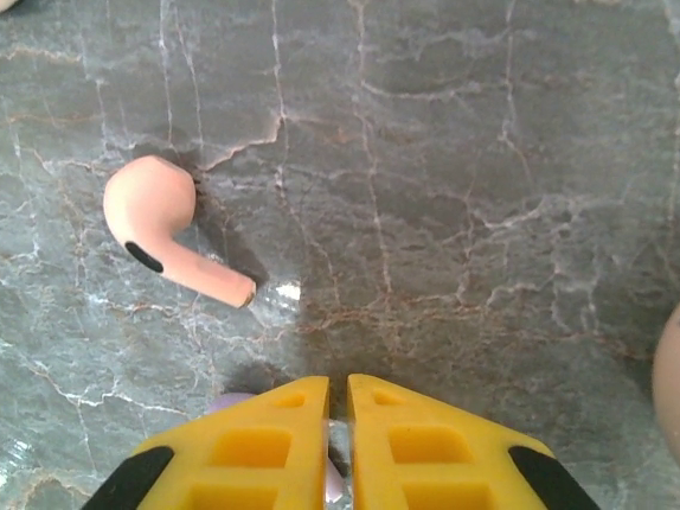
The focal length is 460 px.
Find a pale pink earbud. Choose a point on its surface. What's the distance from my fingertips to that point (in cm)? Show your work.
Where the fingertips would meet: at (339, 395), depth ≈ 9.3 cm
Pale pink earbud: at (149, 196), depth ≈ 8.1 cm
Forward = object depth − fingertip depth = 8.1 − 9.3 = -1.2 cm
Right of the fingertips ≈ -3.3 cm
Down from the fingertips ≈ -4.0 cm
Straight-line distance = √(forward² + right² + down²) = √((-1.2)² + (-3.3)² + (-4.0)²) = 5.3 cm
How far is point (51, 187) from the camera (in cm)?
9.8
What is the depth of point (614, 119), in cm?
6.7
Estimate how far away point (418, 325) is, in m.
0.09
